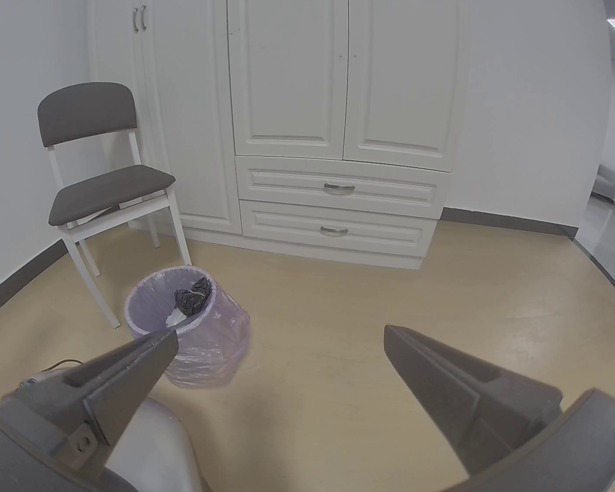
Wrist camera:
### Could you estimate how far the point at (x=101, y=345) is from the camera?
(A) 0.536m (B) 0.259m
A

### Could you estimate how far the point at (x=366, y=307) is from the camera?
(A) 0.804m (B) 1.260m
A

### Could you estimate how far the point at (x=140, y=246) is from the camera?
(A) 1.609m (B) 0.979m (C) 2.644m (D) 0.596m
B

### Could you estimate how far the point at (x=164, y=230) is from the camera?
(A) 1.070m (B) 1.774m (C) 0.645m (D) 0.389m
A

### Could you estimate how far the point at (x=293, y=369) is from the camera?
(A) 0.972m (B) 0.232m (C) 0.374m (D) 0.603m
D

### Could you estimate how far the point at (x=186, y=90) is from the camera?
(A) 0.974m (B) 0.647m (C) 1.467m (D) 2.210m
B

